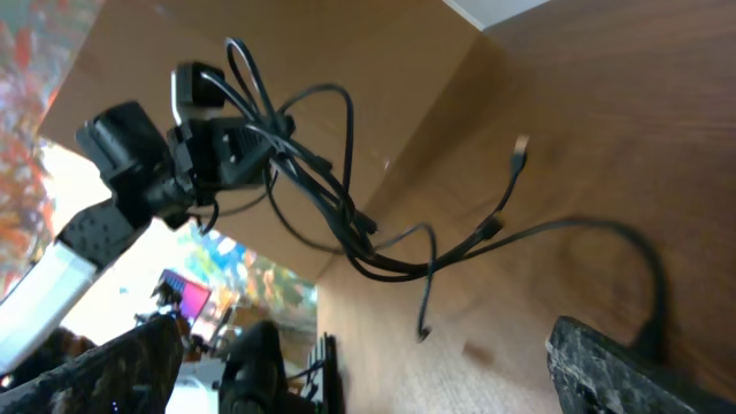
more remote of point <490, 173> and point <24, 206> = point <24, 206>
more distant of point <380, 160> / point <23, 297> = point <380, 160>
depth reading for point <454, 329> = 416 millimeters
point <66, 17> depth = 2096 millimeters
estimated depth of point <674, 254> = 252 millimeters
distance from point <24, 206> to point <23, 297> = 2630 millimeters
